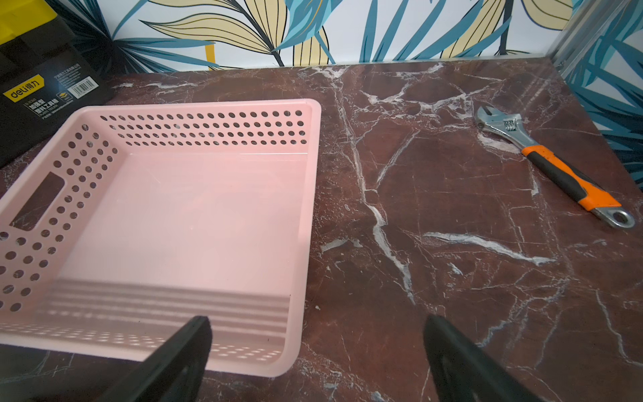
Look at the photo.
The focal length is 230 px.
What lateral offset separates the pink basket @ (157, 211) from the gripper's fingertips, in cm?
22.2 centimetres left
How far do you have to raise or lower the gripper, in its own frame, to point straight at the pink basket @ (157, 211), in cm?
6.8 centimetres down
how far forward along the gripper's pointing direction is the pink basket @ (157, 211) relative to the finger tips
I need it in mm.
~209 millimetres
